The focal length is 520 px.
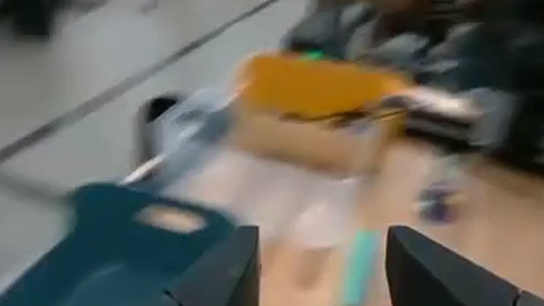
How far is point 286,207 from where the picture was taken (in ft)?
1.74

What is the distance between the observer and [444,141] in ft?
2.24

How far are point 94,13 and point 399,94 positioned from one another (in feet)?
12.28

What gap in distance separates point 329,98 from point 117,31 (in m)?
3.23

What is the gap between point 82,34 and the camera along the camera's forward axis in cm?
350.5

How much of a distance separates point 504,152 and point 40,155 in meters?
1.96

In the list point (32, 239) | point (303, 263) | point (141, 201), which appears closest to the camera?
point (141, 201)

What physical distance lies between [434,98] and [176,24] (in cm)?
333.4

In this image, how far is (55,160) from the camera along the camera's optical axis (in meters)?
2.15

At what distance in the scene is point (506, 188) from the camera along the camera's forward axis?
0.60 metres

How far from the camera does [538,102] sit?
623 millimetres

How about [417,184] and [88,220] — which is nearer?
[88,220]

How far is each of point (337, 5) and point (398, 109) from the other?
53.06 inches

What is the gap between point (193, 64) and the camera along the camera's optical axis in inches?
127.09

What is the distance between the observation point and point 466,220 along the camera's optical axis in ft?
1.78

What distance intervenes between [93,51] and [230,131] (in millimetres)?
2880

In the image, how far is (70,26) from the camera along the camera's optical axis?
3605mm

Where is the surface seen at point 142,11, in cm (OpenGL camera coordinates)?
(-100.9, 110.6, -407.9)

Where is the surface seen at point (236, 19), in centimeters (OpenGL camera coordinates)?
(-28.0, 107.4, -419.4)

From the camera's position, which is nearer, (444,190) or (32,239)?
(444,190)

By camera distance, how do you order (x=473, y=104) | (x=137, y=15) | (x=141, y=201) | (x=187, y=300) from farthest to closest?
1. (x=137, y=15)
2. (x=473, y=104)
3. (x=141, y=201)
4. (x=187, y=300)

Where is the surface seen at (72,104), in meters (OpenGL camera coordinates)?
(-0.996, 0.243, -2.605)

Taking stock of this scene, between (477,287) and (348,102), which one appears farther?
(348,102)
